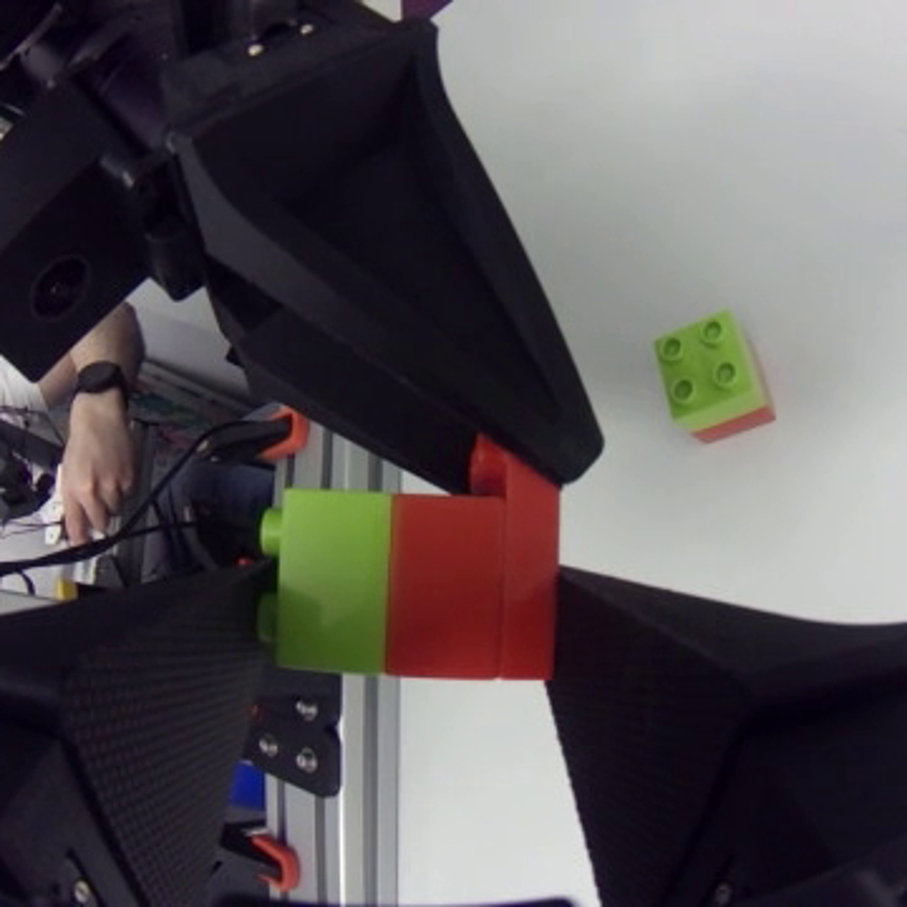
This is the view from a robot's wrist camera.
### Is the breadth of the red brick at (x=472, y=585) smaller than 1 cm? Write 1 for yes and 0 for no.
0

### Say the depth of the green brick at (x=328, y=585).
That's 11 cm.

